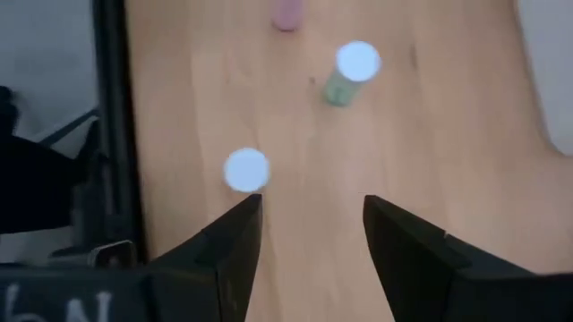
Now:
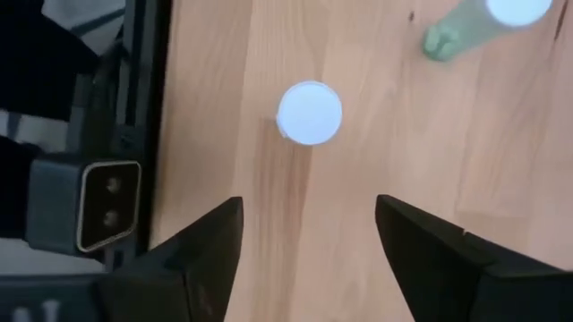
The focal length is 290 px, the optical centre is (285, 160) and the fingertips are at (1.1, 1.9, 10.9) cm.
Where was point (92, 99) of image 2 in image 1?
[87, 201]
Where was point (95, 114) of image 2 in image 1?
[90, 211]
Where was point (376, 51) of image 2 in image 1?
[294, 110]
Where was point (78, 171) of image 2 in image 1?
[85, 257]
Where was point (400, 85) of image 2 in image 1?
[318, 130]
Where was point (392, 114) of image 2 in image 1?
[319, 151]
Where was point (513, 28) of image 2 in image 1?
[364, 81]
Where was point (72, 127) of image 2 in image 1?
[76, 226]
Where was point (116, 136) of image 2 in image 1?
[108, 225]
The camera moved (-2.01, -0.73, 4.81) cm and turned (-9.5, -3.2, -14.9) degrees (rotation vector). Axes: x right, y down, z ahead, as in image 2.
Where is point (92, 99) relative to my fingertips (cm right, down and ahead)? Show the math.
In image 1: (87, 201)
Lens distortion: small
Without the rotation = (87, 201) rotated by (9.5, 3.2, 14.9) degrees = (111, 104)
Shift in x = 111 - 92 = 19 px
Pixels from centre = 111 - 285 = -174 px
Depth = (focal length × move right - pixels from centre × move ahead) / shift = (290 × (-2.01) - (-174) × 4.81) / 19 = (-582.9 - (-836.94)) / 19 = 254.04 / 19 = 13.4 cm
Right of the camera = (x - centre x) × depth / focal length = (92 - 285) × 13.4 / 290 = -8.9 cm
Down from the camera = (y - centre y) × depth / focal length = (99 - 160) × 13.4 / 290 = -2.8 cm
From the fingertips = (right, down, depth) - fingertips = (-8.9, -2.8, 13.4) - (1.1, 1.9, 10.9) = (-10.0, -4.7, 2.5) cm
Would the fingertips close on that exact spot? no
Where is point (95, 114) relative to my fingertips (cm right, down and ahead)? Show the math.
In image 1: (90, 211)
Lens distortion: small
Without the rotation = (90, 211) rotated by (9.5, 3.2, 14.9) degrees = (113, 114)
Shift in x = 113 - 95 = 18 px
Pixels from centre = 113 - 285 = -172 px
Depth = (focal length × move right - pixels from centre × move ahead) / shift = (290 × (-2.01) - (-172) × 4.81) / 18 = (-582.9 - (-827.32)) / 18 = 244.42 / 18 = 13.6 cm
Right of the camera ≈ -9.1 cm
Down from the camera ≈ -2.2 cm
From the fingertips = (right, down, depth) - fingertips = (-9.1, -2.2, 13.6) - (1.1, 1.9, 10.9) = (-10.2, -4.1, 2.7) cm
Would the fingertips close on that exact spot? no
